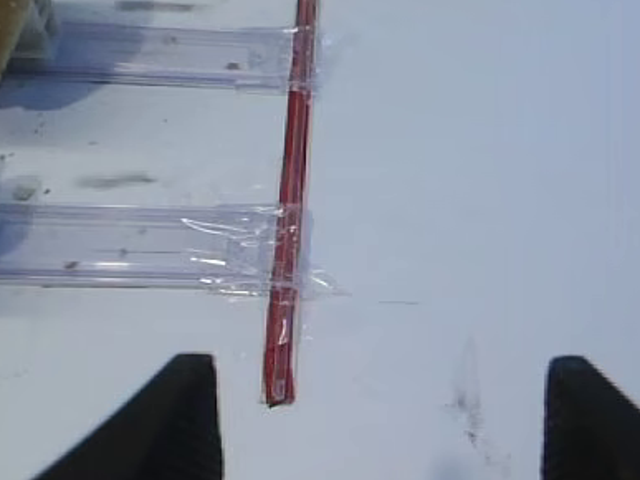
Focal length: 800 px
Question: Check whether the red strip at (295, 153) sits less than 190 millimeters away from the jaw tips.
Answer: no

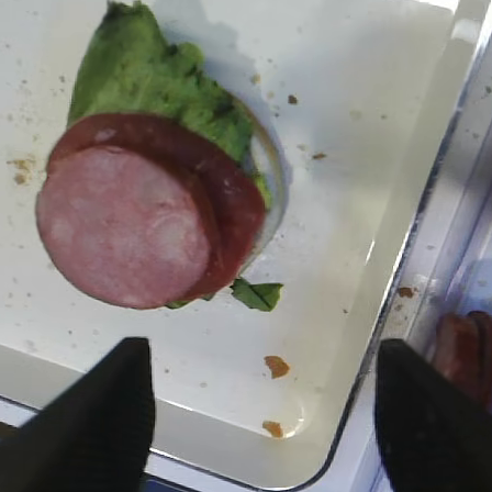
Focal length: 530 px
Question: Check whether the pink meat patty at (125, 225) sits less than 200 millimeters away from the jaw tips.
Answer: yes

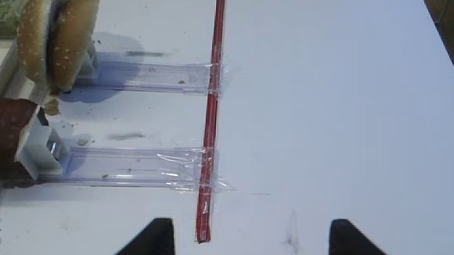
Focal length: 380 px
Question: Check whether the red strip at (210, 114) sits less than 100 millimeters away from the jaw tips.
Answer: no

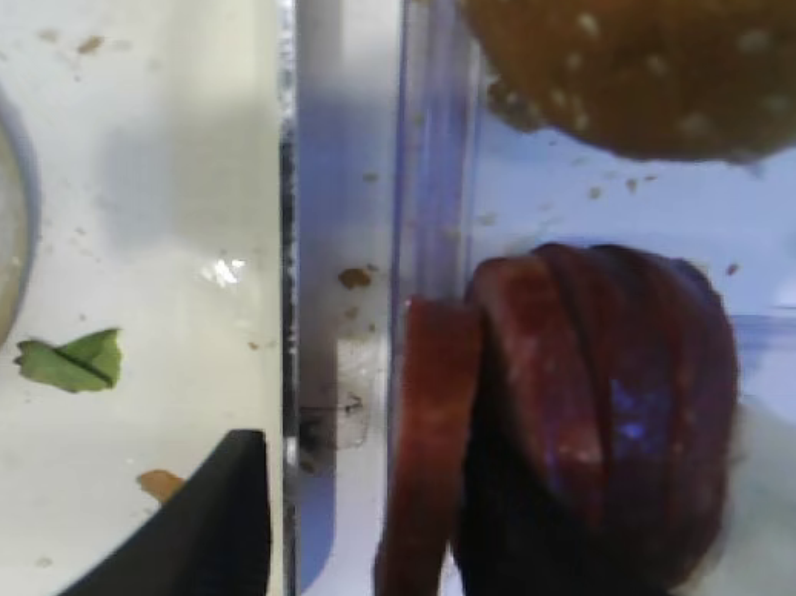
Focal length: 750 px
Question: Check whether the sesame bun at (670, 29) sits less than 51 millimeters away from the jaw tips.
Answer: no

